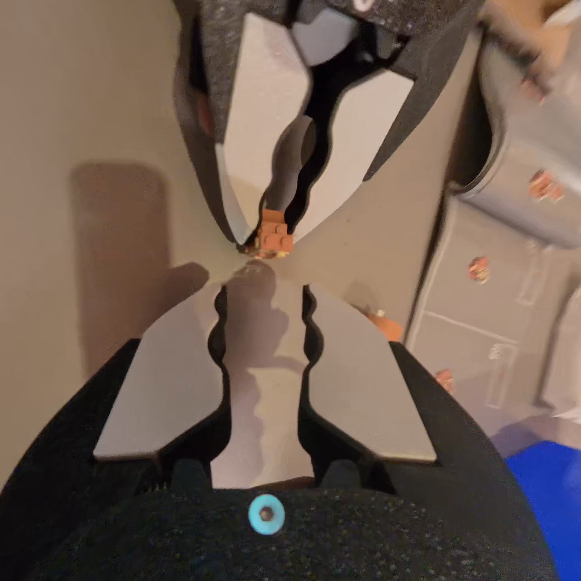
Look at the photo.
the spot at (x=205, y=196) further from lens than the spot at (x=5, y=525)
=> Yes
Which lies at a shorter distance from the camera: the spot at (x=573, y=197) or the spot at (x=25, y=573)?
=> The spot at (x=25, y=573) is in front.
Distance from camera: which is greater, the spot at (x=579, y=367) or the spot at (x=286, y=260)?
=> The spot at (x=579, y=367), by depth.
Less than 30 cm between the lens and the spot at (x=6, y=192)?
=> Yes
